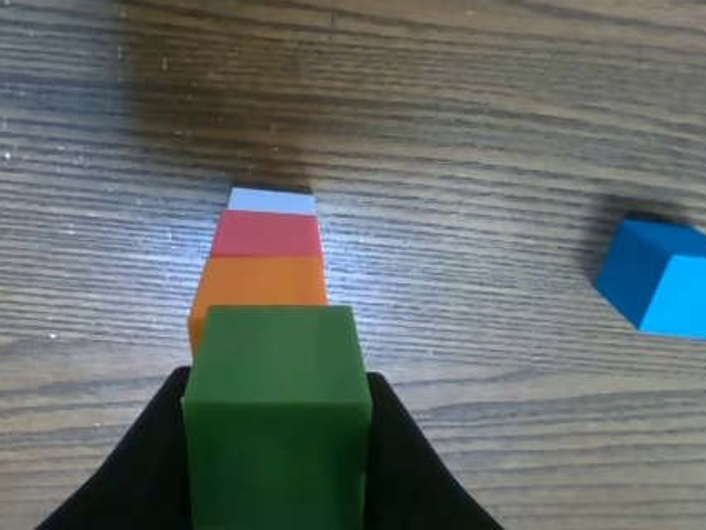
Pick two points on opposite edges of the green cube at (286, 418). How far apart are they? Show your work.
Physical span ≈ 2.6 cm
Endpoints: (183, 418), (370, 418)
Span in pixels = 370 − 183 = 187 px
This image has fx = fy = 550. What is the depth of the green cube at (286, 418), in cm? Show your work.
Distance from the camera = focal length × physical span / span in pixels = 550 × 2.6 / 187 = 7.6 cm
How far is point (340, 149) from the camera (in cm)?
16.6
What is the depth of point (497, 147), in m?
0.166
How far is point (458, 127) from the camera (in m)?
0.163
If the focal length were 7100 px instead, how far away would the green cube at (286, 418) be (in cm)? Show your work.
Distance from the camera = focal length × physical span / span in pixels = 7100 × 2.6 / 187 = 98.7 cm
